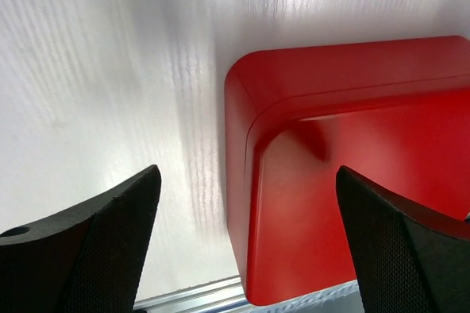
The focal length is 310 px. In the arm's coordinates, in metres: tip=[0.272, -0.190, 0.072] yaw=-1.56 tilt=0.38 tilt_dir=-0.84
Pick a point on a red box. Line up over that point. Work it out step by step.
Red box: at (410, 113)
Spot straight below the gripper: (244, 167)
Gap right in the picture: about 0.079 m
Gap up in the picture: about 0.024 m
Picture right, in the arm's axes = (cos(yaw), sin(yaw)) = (cos(-1.56), sin(-1.56)) = (0.011, -1.000)
Picture up, in the arm's axes = (-sin(yaw), cos(yaw)) = (1.000, 0.011)
Move = gap right * picture right + gap up * picture up = 0.079 * (0.011, -1.000) + 0.024 * (1.000, 0.011) = (0.025, -0.079) m
Goal = tip + move = (0.272, -0.190) + (0.025, -0.079) = (0.297, -0.269) m
Length of the move = sqrt(0.025^2 + (-0.079)^2) = 0.083 m
Already lined up (within 0.02 m)? 0.083 >= 0.02, so no
